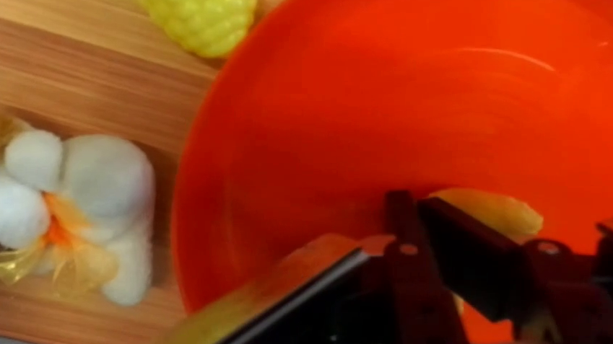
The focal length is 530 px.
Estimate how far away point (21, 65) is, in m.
0.17
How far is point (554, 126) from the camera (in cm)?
17.6
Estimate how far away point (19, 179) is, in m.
0.14
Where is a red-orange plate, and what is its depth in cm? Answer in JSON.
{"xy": [501, 59], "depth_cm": 16.8}
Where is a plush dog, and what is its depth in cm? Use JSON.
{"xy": [49, 196], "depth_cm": 14.5}
